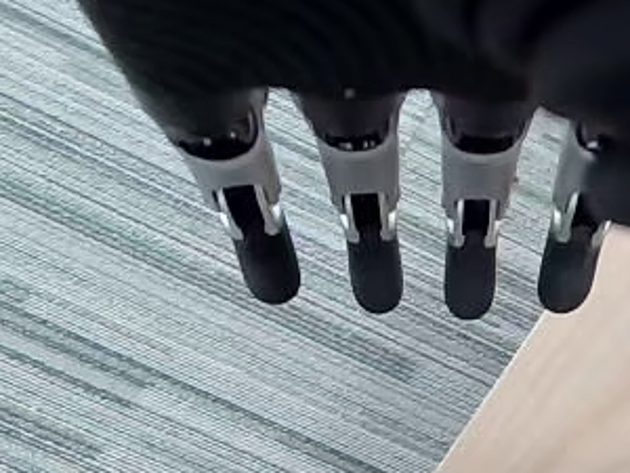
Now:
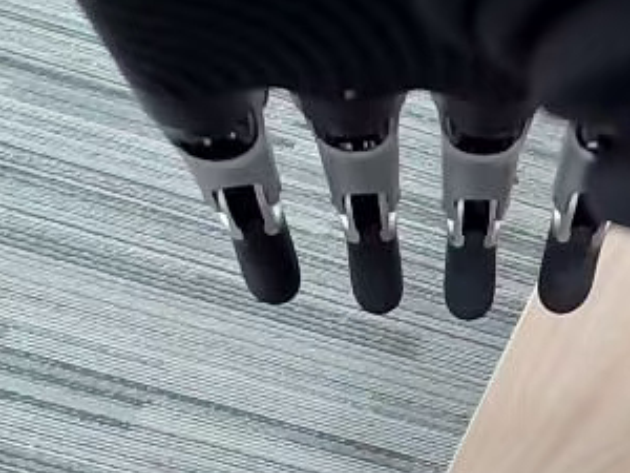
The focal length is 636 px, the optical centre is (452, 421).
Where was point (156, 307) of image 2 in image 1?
[172, 296]
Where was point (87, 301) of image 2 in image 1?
[108, 280]
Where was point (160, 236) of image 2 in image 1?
[187, 229]
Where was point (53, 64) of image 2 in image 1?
hidden
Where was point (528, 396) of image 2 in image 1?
[500, 442]
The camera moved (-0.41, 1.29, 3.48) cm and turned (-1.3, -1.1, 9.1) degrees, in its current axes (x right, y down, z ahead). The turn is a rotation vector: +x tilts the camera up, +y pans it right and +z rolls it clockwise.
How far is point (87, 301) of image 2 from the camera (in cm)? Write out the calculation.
In image 1: (108, 280)
Lens distortion: small
Corrected for the turn = (108, 280) rotated by (1.3, 1.1, -9.1) degrees = (103, 321)
Parallax in y = 321 - 301 = 20 px
Pixels from centre = 321 - 421 = -100 px
Depth = (focal length · move down - pixels from centre · move ahead) / parallax = (636 · 1.29 - (-100) · 3.48) / 20 = (820.44 - (-348)) / 20 = 1168.44 / 20 = 58.4 cm
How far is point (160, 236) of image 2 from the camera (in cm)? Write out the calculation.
In image 1: (187, 229)
Lens distortion: small
Corrected for the turn = (187, 229) rotated by (1.3, 1.1, -9.1) degrees = (172, 258)
Parallax in y = 258 - 236 = 22 px
Pixels from centre = 258 - 421 = -163 px
Depth = (focal length · move down - pixels from centre · move ahead) / parallax = (636 · 1.29 - (-163) · 3.48) / 22 = (820.44 - (-567.24)) / 22 = 1387.68 / 22 = 63.1 cm
